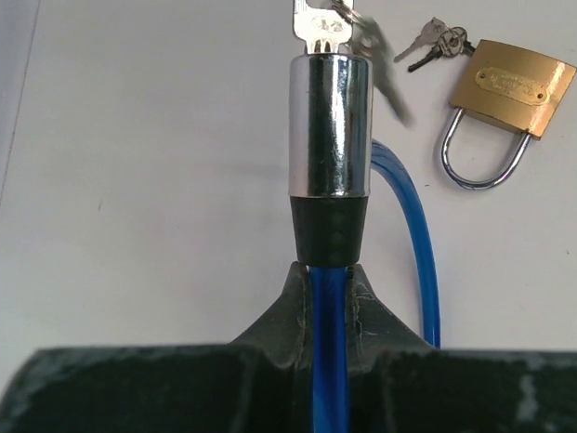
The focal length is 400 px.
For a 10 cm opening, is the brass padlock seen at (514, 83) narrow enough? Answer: Yes.
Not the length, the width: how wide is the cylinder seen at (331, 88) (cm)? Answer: Maybe 2.3 cm.
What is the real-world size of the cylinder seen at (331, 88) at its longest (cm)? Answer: close to 3.8 cm
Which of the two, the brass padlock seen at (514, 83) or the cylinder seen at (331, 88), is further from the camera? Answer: That would be the brass padlock.
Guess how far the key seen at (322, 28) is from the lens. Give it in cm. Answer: The depth is 11.7 cm.
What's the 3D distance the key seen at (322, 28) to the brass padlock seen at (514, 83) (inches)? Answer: About 7.7 in.
